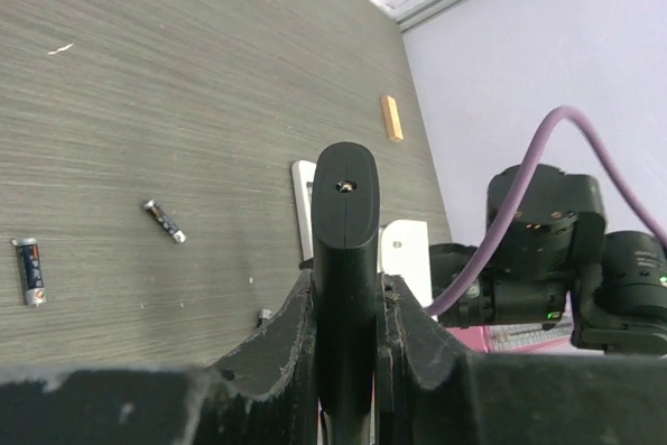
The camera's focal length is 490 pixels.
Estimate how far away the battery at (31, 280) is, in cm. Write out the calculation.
Physical span ~ 4.3 cm
Edges: (23, 237), (37, 306)
Span in pixels = sqrt((37 - 23)**2 + (306 - 237)**2) = 70 px
Depth = focal length * physical span / span in pixels = 490 * 4.3 / 70 = 30.1 cm
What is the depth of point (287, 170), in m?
0.55
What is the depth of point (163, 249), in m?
0.39
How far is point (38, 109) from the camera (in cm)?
33.5
